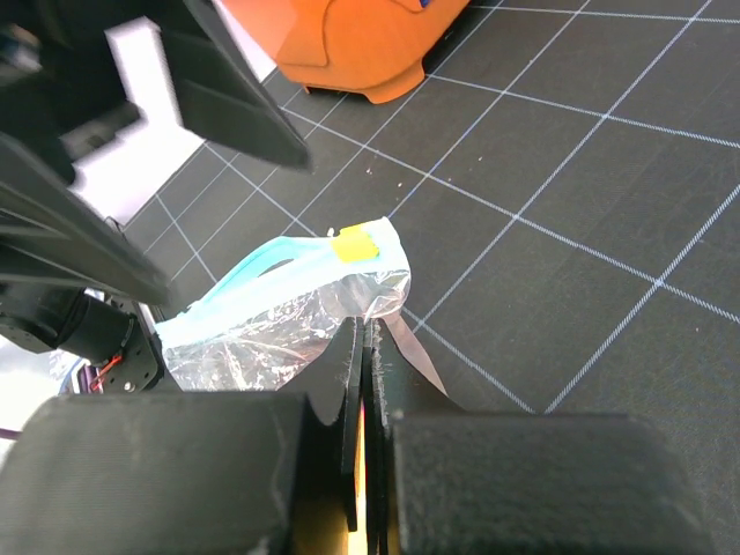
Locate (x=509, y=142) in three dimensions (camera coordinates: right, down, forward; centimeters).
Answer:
(11.7, -11.4, 38.4)

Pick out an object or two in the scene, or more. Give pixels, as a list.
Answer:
- zipper (249, 282)
- bag (272, 338)

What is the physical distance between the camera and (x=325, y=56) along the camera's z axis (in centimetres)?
46.4

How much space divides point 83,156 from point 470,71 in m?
0.385

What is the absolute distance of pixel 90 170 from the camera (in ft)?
2.260

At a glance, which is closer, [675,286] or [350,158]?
[675,286]

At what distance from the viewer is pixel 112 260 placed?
0.143 m

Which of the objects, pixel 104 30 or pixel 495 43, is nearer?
pixel 104 30

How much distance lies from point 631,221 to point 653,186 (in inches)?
1.18

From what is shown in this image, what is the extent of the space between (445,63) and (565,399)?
0.382 metres

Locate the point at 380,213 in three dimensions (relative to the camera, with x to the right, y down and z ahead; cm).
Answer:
(0.9, -5.9, 41.9)

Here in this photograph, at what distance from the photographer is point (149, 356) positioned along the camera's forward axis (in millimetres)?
465

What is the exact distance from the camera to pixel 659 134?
31.7 centimetres

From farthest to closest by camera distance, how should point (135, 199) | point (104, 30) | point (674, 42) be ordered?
1. point (135, 199)
2. point (674, 42)
3. point (104, 30)

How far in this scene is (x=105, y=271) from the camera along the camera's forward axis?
150 millimetres

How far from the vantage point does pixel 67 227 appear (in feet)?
0.454

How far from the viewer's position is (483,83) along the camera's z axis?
0.440m

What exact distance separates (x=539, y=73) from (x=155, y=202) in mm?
555
